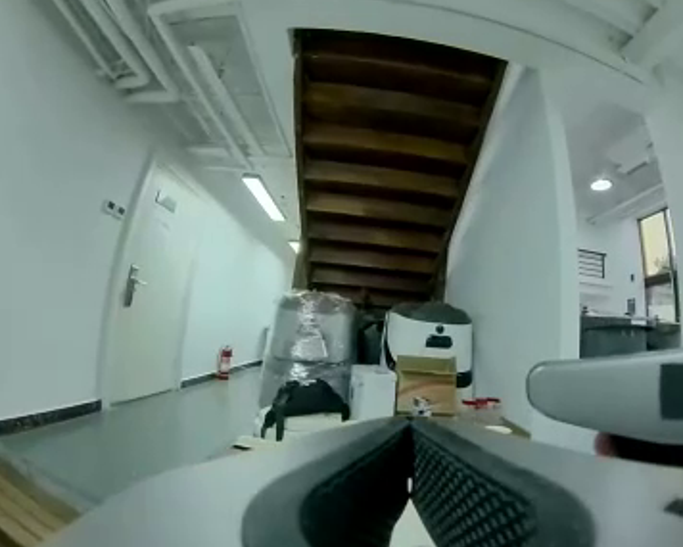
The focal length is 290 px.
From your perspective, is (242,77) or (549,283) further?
(242,77)

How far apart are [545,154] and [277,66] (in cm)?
162.5

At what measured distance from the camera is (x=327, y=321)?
5.806 feet

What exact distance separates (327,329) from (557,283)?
128.1 cm

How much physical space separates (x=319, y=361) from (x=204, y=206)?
2.45m

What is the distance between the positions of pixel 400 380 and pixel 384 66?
1.78 metres

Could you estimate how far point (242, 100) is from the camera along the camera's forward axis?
2.22 meters

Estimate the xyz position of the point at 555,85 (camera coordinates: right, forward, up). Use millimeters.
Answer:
(1111, 1137, 1060)

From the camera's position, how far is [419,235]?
95.89 inches

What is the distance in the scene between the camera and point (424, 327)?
1627 mm

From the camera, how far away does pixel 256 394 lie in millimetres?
3224

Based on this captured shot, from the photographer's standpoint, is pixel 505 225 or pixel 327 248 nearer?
pixel 505 225

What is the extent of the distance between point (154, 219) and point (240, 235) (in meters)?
1.78

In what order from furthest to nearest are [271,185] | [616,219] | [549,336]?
[616,219] → [271,185] → [549,336]

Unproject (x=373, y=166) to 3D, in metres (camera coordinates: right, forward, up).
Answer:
(0.216, 2.079, 0.801)

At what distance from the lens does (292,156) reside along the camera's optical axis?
2.68 m

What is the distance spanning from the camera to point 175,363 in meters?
2.90

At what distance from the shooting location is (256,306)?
4.62m

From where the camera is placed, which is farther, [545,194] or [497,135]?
[497,135]

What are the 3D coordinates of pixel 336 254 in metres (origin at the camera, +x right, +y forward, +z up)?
(-0.047, 2.691, 0.177)

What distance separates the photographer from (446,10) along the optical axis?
40.63 inches

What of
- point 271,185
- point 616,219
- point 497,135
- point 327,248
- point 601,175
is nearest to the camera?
point 497,135

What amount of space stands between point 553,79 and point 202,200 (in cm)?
337.4
